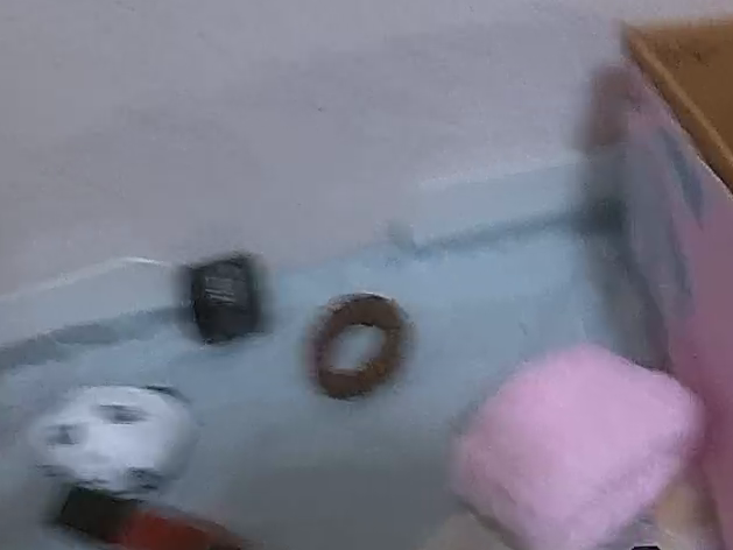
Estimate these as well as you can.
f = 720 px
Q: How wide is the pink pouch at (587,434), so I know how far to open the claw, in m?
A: 0.057 m.
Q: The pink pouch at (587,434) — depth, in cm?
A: 20.1 cm.
